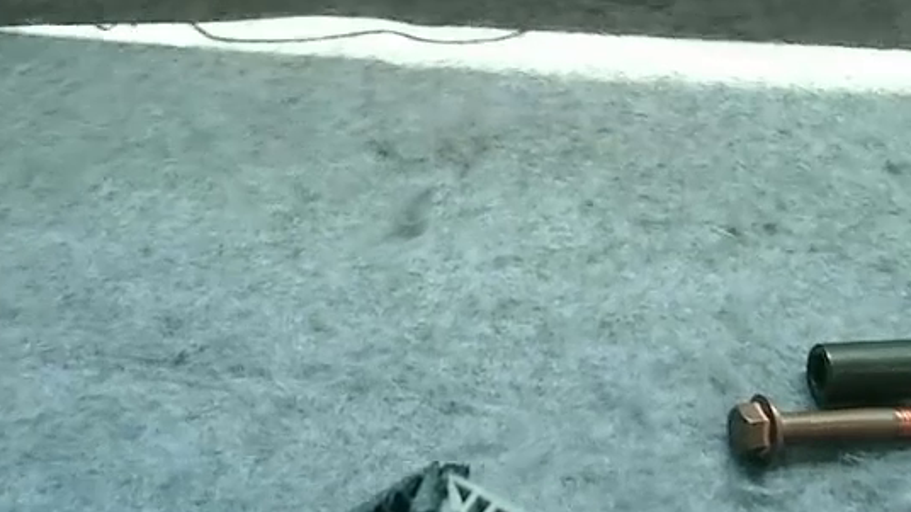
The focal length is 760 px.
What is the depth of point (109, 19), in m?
0.376
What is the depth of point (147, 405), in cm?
24.8
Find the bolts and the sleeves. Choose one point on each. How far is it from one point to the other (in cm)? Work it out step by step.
Bolts: pixel (859, 420), depth ≈ 22.5 cm
Sleeves: pixel (874, 371), depth ≈ 22.9 cm
Gap across the image ≈ 1.6 cm
Depth gap = 22.9 - 22.5 = 0.4 cm
Total distance = sqrt(gap across the image^2 + depth gap^2) = sqrt(1.6^2 + 0.4^2) = 1.6 cm
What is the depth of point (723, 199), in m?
0.291
